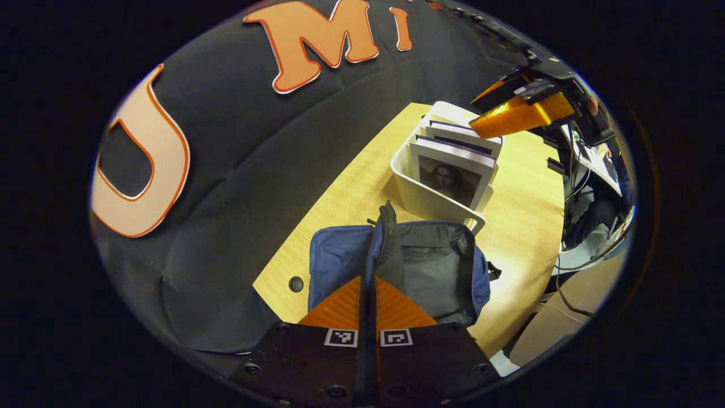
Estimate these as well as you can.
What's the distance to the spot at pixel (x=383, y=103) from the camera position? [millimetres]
613 mm.

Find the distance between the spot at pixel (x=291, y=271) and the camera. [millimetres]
495 mm.

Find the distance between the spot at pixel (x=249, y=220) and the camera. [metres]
0.378 m.

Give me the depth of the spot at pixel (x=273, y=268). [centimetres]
51.3 cm.

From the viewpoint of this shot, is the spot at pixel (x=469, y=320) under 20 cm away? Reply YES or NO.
NO.

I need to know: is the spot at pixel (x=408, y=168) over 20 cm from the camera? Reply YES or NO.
YES.

